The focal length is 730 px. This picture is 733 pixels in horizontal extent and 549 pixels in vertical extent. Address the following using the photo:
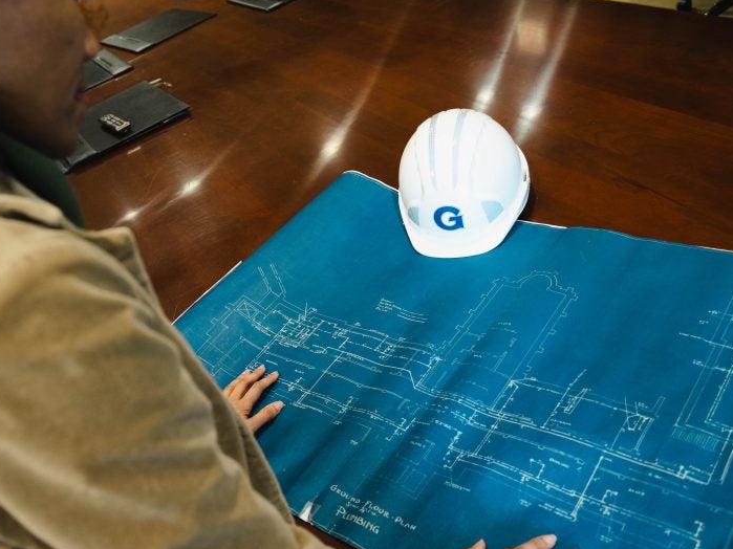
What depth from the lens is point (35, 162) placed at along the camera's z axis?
52 centimetres

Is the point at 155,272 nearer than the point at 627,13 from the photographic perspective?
Yes

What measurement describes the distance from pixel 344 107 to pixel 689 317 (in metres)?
0.91

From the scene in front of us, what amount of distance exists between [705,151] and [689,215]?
160 mm

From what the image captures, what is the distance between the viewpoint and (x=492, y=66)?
5.04 ft

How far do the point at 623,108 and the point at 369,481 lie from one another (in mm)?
826

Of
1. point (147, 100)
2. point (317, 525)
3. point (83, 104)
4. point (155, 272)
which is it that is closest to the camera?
point (83, 104)

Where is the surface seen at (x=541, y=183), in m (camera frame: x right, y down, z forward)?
(0.28, -0.15, 1.20)

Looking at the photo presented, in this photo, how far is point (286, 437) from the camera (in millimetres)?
942

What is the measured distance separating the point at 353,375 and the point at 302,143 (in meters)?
0.68

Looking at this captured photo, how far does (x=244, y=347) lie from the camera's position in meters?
1.10

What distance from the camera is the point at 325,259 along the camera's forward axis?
3.94 ft

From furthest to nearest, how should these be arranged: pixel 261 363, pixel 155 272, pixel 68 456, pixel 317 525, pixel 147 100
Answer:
1. pixel 147 100
2. pixel 155 272
3. pixel 261 363
4. pixel 317 525
5. pixel 68 456

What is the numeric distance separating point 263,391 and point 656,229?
60 centimetres

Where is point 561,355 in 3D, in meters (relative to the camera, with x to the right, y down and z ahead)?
(0.24, 0.10, 0.91)

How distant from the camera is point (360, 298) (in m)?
1.11

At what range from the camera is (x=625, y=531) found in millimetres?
712

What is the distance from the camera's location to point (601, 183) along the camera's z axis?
1.16 meters

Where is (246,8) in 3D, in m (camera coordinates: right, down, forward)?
(-0.37, -0.83, 2.26)

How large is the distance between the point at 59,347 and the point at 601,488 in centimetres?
57

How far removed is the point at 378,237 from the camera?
1.21 m

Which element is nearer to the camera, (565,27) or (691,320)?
(691,320)
